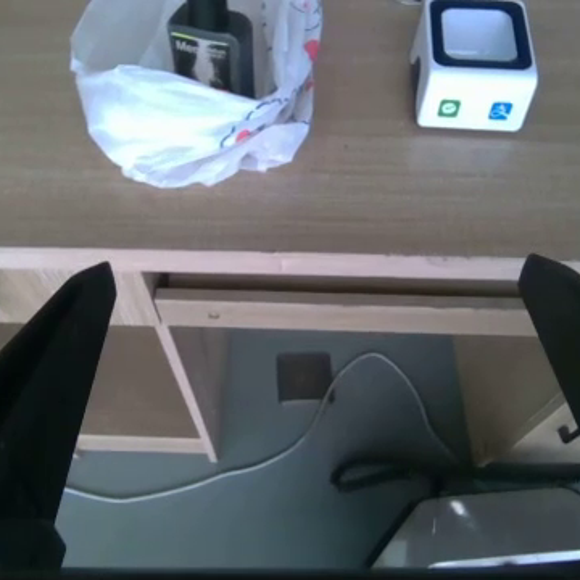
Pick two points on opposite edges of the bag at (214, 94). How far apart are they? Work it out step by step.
Physical size ≈ 19.7 cm
Endpoints: (79, 94), (311, 94)
Apparent size = 311 - 79 = 232 px
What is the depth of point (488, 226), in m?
0.425
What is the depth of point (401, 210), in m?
0.435
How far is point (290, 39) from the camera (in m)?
0.452
